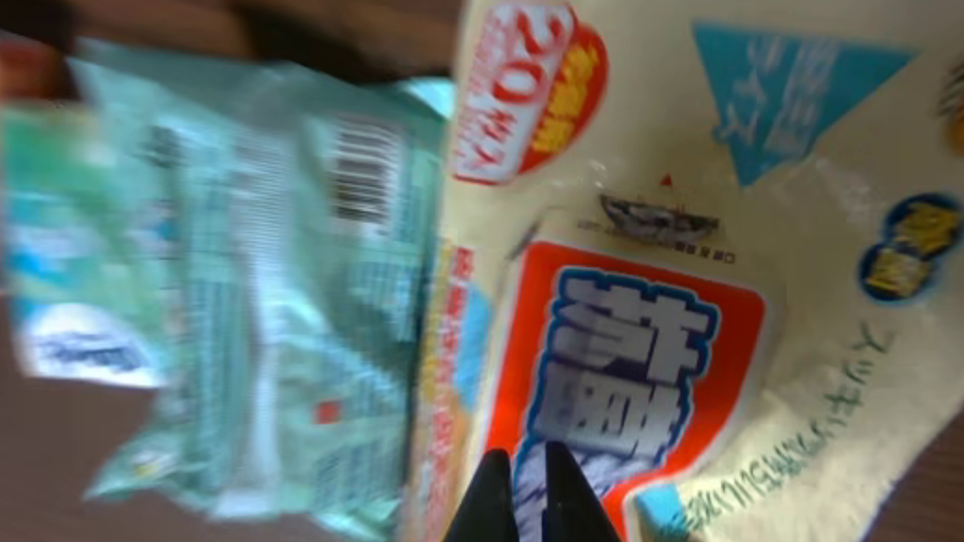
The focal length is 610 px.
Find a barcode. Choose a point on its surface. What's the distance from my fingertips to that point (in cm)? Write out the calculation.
Where the fingertips would meet: at (510, 502), depth: about 9.5 cm
Barcode: at (370, 144), depth: about 14.0 cm
Forward = object depth - fingertip depth = 14.0 - 9.5 = 4.5 cm
Right of the fingertips: about -3.2 cm
Down from the fingertips: about -6.6 cm
Total distance = sqrt(forward^2 + right^2 + down^2) = sqrt(4.5^2 + (-3.2)^2 + (-6.6)^2) = 8.6 cm
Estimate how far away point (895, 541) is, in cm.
15.5
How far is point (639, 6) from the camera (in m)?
0.104
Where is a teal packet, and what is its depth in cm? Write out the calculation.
Position in the image: (92, 251)
Opposite edges: (79, 107), (99, 381)
Apparent size = sqrt((99 - 79)^2 + (381 - 107)^2) = 275 px
Actual size: about 6.9 cm
Distance from the camera = focal length * actual size / apparent size = 610 * 6.9 / 275 = 15.3 cm
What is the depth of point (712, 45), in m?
0.099
